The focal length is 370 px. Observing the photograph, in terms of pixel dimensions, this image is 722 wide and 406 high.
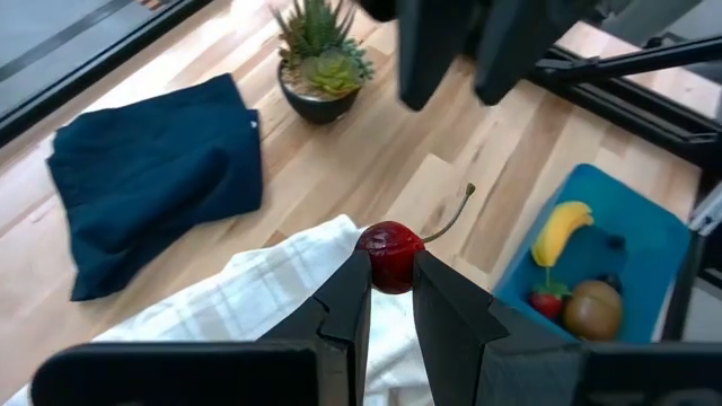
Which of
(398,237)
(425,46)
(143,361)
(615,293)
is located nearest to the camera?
(143,361)

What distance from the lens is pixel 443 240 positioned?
16.36 inches

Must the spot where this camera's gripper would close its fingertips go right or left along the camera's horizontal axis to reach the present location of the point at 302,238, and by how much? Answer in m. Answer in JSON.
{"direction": "left", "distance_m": 0.071}

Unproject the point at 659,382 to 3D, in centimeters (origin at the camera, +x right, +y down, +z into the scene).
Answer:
(3.0, 1.8, 3.6)

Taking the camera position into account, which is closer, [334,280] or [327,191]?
[334,280]

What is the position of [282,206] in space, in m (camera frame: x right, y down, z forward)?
(-0.092, 0.001, 0.417)

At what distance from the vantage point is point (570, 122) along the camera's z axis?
512 mm

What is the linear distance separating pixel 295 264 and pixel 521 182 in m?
0.299

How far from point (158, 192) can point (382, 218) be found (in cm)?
23.9

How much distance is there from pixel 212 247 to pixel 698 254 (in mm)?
566

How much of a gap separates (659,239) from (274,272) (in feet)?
1.334

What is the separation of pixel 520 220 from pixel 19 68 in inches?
81.86

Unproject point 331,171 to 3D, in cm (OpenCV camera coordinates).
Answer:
(-3.9, -4.2, 44.3)

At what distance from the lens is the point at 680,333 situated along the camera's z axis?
1.280ft

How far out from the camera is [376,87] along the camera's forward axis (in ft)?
1.668

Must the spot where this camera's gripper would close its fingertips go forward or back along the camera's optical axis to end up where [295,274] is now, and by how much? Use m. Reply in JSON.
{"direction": "forward", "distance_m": 0.246}

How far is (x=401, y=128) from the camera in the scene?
0.481 meters

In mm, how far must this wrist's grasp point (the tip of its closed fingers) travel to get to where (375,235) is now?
13

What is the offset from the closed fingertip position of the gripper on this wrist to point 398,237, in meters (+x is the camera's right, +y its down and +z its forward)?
(0.001, -0.010, 0.001)

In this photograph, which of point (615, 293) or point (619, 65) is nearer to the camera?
point (615, 293)

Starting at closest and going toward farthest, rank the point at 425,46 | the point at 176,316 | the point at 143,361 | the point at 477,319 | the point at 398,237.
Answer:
the point at 143,361 < the point at 477,319 < the point at 398,237 < the point at 425,46 < the point at 176,316

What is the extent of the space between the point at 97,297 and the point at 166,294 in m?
0.057

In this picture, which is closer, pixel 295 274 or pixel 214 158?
pixel 295 274

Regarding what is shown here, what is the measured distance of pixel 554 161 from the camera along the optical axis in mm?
479

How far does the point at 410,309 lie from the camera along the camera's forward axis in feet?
1.159

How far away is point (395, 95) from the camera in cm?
50.6

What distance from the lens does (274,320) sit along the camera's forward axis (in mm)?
341
